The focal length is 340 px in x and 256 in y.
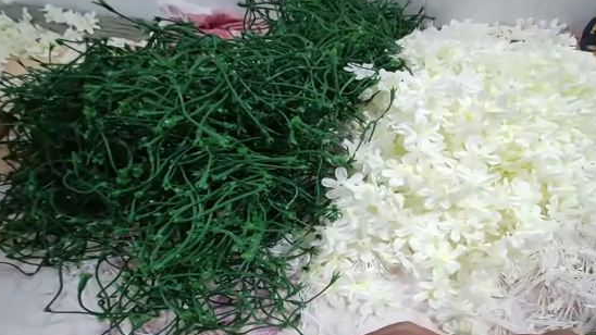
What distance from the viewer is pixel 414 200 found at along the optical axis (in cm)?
25.2

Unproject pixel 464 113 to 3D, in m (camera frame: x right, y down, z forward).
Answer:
(0.122, -0.053, 0.247)

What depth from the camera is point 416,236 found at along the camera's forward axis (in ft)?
0.769

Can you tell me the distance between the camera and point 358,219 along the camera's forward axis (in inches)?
9.59

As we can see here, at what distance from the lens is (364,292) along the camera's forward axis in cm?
22.4

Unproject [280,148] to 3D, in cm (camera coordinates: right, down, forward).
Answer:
(-1.0, -1.8, 28.9)

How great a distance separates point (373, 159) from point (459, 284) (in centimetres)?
13.8

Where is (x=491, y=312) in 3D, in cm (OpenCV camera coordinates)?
(13.4, 13.3, 20.0)

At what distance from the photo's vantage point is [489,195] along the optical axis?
0.223 metres

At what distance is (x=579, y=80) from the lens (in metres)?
0.263

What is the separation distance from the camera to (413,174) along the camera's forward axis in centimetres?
25.2

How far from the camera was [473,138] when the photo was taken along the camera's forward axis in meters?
0.237

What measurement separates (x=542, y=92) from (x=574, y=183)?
9.8 centimetres

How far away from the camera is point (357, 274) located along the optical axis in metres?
0.237

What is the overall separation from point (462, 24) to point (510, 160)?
31.6cm
